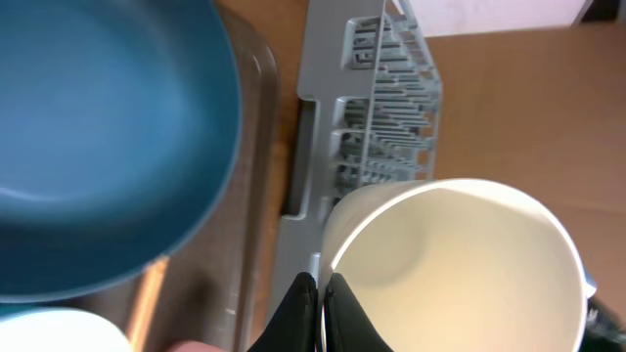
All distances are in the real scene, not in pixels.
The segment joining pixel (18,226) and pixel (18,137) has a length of 4.8 centimeters.
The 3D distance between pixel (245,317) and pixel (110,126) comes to 25.1 centimeters.
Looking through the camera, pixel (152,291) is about 25.4 centimeters away.
